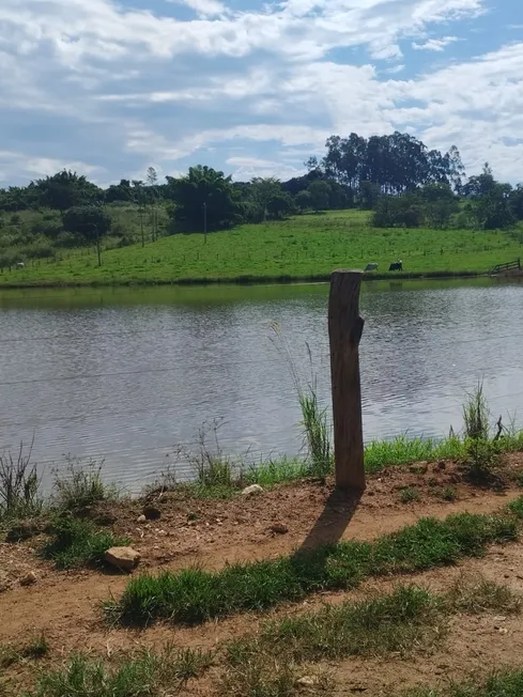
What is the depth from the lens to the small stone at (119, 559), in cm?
546.9
